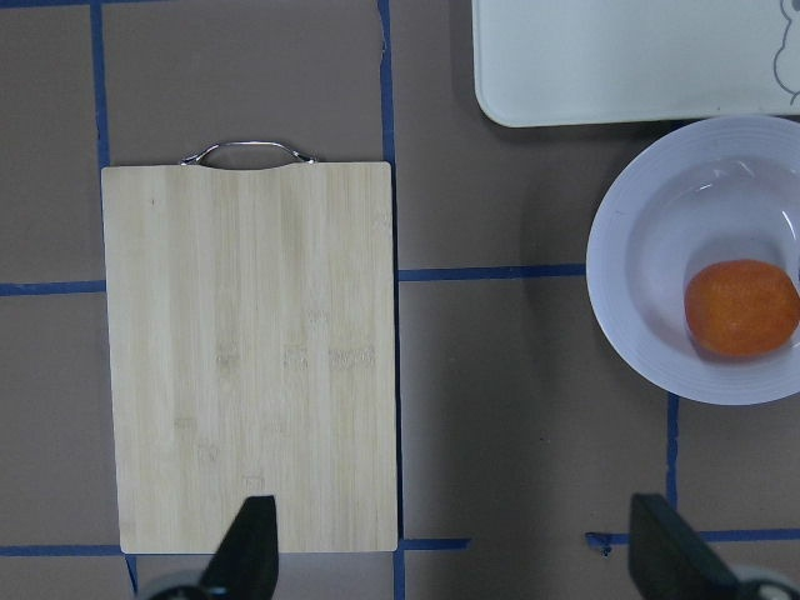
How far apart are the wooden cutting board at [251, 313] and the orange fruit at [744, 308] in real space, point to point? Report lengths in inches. 15.4 inches.
